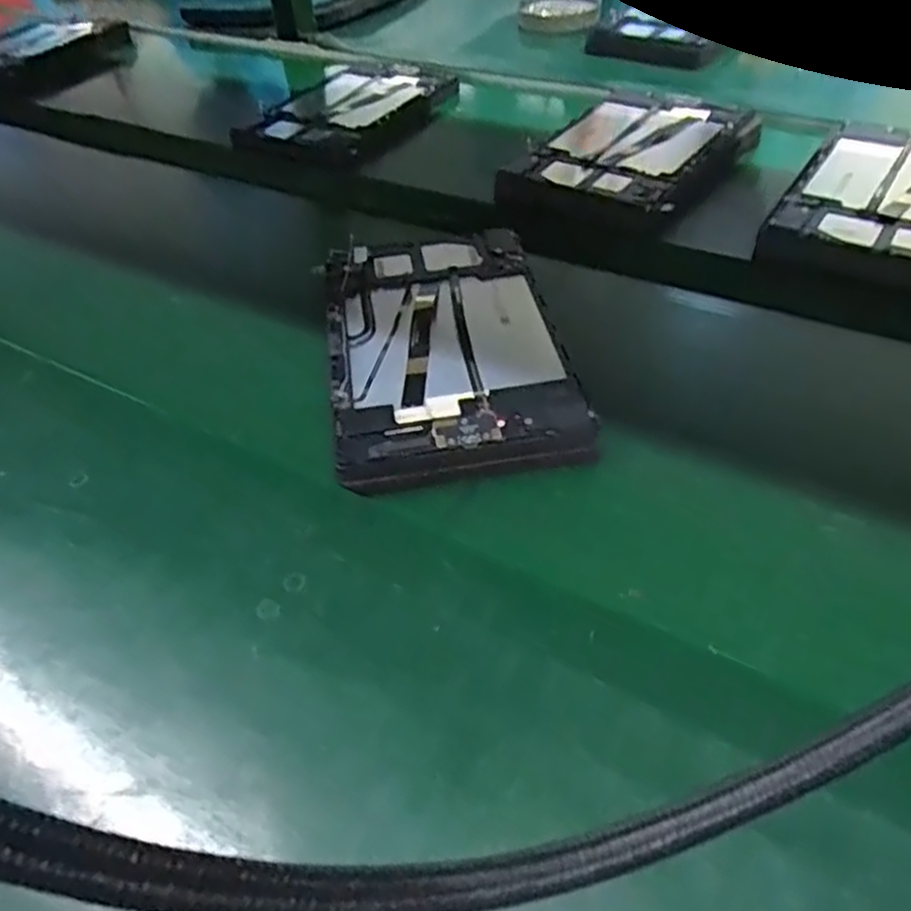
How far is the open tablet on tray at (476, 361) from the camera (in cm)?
50.1
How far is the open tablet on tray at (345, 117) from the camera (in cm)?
83.6
